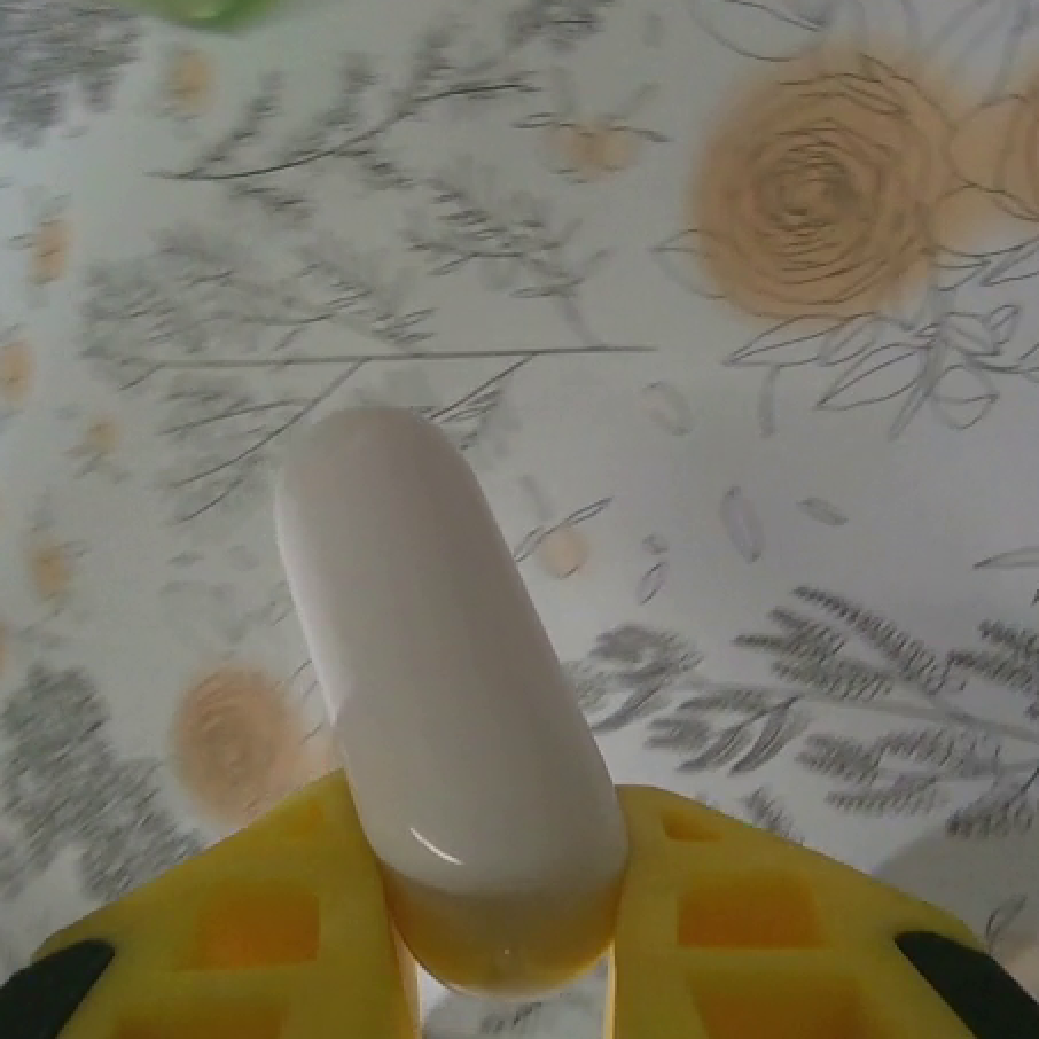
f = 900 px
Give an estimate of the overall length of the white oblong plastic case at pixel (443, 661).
0.055 m.
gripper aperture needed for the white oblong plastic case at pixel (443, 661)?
0.020 m.
